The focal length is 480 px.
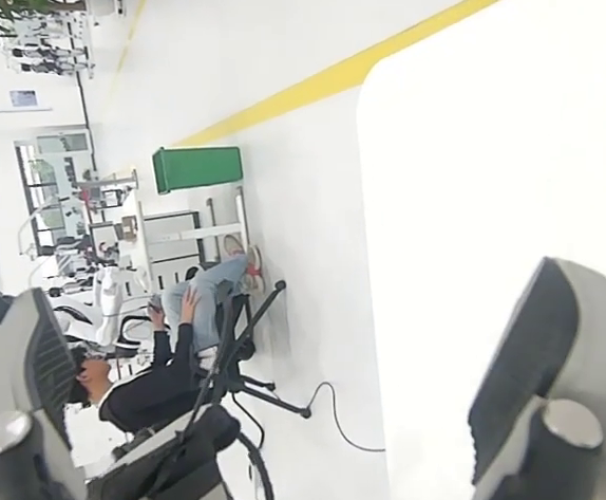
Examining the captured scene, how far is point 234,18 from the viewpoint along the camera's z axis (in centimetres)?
243.1

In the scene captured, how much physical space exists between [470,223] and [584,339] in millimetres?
296

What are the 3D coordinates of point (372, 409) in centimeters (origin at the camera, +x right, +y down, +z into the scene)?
(26.2, 62.6, 185.2)

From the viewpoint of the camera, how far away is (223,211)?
3.13 meters

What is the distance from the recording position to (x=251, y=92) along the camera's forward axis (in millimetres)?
2381

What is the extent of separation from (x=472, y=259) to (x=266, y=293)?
2.45 m

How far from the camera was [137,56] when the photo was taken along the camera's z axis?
476.1 cm

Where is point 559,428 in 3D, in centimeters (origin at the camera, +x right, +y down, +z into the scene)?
(3.8, 2.7, 7.2)

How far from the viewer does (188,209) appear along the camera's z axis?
12.597ft

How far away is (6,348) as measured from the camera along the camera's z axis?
9.5 centimetres

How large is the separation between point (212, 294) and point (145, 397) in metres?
0.59

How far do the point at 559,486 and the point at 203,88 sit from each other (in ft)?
10.69

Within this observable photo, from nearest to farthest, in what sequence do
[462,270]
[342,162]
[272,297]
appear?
[462,270] → [342,162] → [272,297]

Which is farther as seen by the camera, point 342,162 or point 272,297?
point 272,297

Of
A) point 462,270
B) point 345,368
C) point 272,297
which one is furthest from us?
point 272,297

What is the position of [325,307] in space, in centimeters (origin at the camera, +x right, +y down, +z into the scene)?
(8.9, 25.1, 207.3)

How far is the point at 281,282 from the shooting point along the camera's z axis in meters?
2.42

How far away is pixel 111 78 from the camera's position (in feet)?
18.99

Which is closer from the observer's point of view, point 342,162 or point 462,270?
point 462,270

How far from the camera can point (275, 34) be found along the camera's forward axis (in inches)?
81.42

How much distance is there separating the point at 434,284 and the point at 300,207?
172.3cm

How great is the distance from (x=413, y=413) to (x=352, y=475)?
5.962 feet
